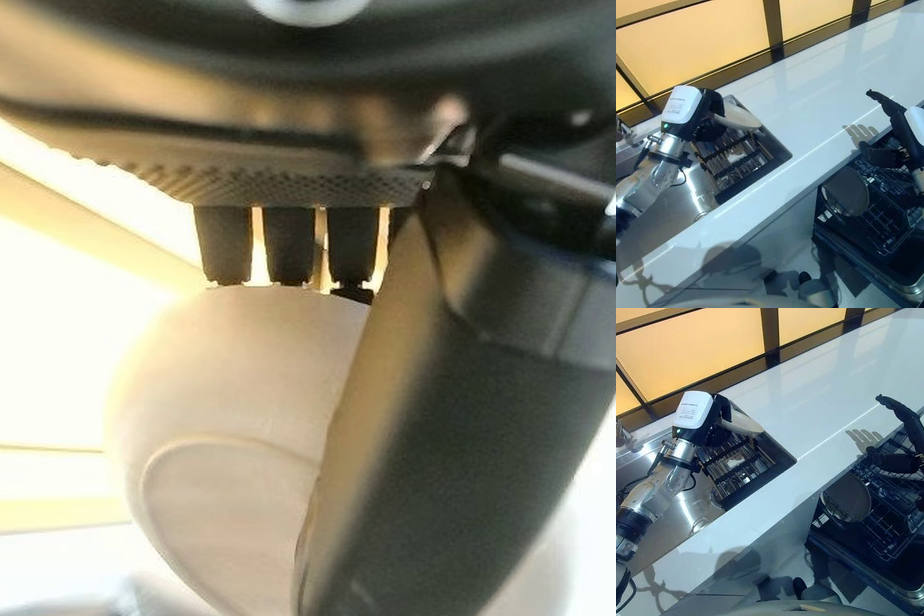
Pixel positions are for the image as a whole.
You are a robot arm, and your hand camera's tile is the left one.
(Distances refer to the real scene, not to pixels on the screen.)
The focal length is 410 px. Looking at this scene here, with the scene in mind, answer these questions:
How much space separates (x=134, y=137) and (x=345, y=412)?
65 millimetres

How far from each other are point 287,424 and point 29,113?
85mm

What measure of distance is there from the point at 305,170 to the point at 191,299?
74 mm

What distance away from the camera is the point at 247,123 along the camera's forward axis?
6.7 centimetres

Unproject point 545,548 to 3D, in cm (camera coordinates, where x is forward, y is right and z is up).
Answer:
(11.6, 7.2, -7.3)

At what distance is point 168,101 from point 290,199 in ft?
0.087

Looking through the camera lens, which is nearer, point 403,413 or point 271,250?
point 403,413

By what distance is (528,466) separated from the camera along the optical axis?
0.229 ft

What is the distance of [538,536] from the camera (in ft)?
0.255

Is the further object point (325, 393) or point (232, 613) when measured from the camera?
point (232, 613)

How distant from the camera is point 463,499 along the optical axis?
0.065 meters

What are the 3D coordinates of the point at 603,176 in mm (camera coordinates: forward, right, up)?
(59, 44, 20)

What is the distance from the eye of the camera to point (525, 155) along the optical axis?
0.052 metres

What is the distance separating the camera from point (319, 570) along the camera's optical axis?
9.3 cm

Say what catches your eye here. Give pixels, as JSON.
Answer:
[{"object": "plate", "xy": [212, 434]}]

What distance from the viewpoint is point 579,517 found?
0.463ft

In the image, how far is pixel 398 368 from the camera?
67 millimetres

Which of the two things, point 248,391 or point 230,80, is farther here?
point 248,391
